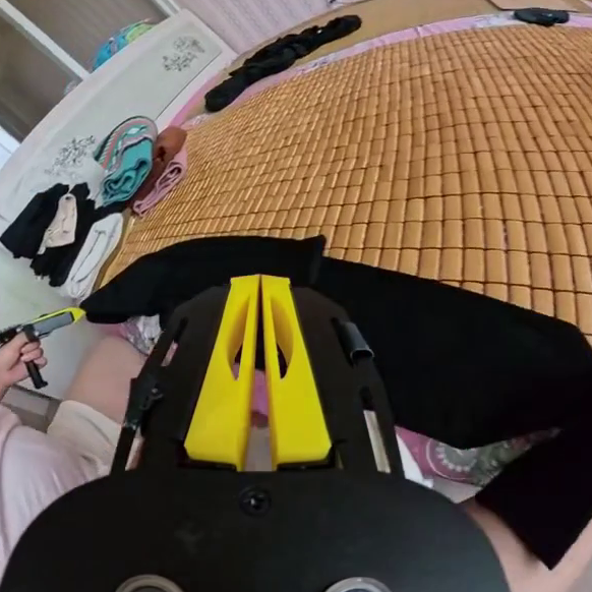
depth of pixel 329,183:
0.454 metres
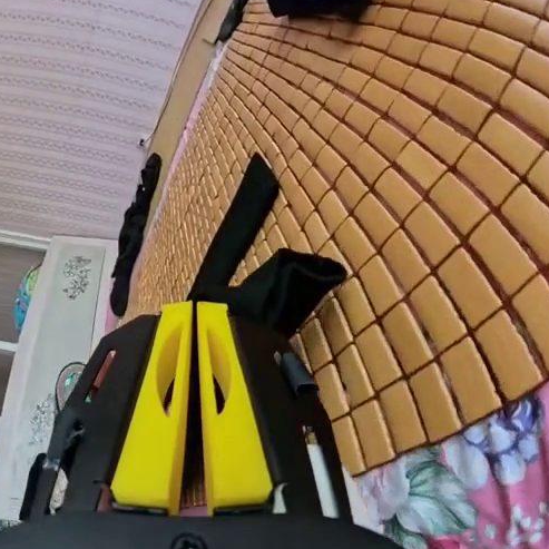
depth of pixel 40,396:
1.193 metres
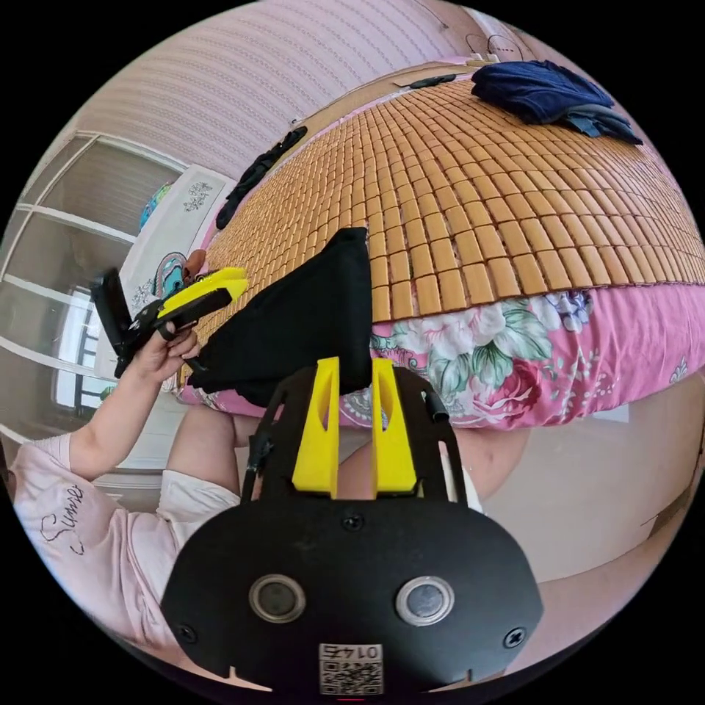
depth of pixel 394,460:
0.065 metres
